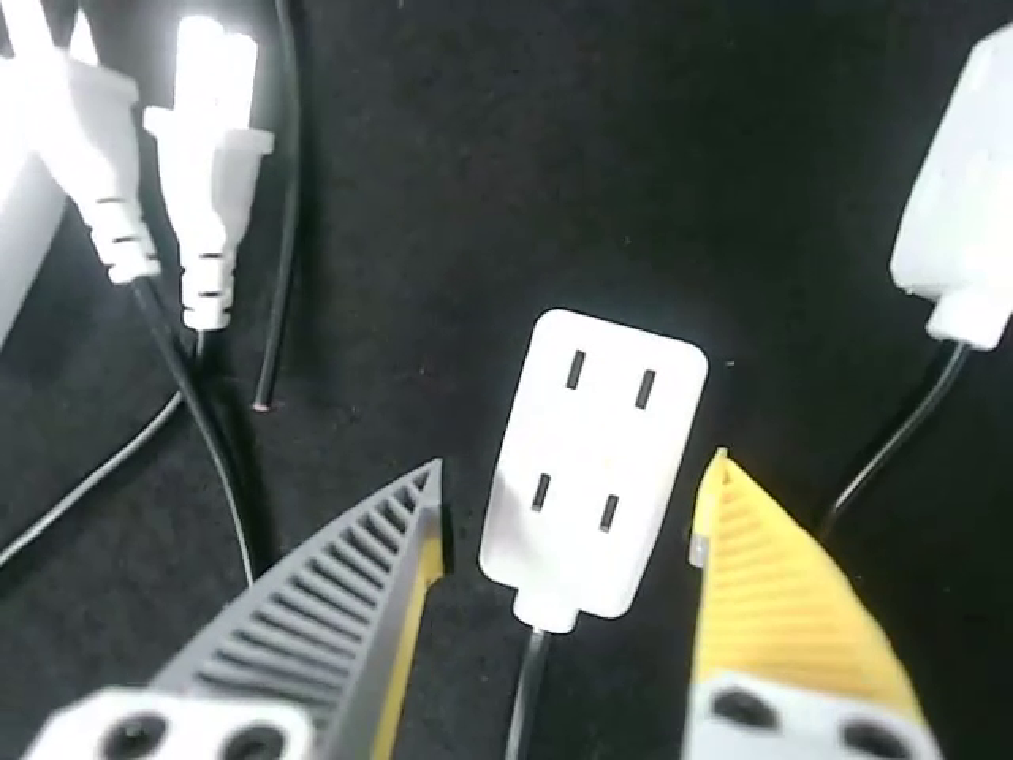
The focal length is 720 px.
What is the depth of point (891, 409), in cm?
13.9
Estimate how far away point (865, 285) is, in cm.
13.9
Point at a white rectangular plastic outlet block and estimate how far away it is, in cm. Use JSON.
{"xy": [589, 463], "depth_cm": 11.9}
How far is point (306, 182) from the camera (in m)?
0.141
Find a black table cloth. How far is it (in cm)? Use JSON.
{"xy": [477, 159], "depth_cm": 14.0}
